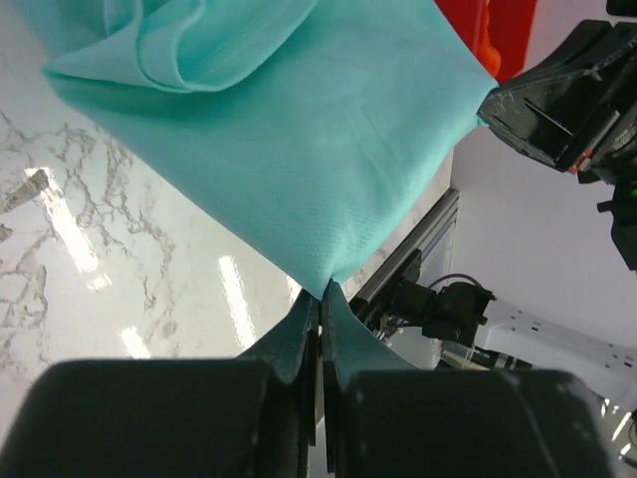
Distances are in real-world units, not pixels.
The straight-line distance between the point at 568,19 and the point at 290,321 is 28 inches.
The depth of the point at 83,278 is 9 inches.
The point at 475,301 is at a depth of 22 inches.
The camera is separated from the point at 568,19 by 23 inches.
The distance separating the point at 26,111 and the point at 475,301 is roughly 21 inches.
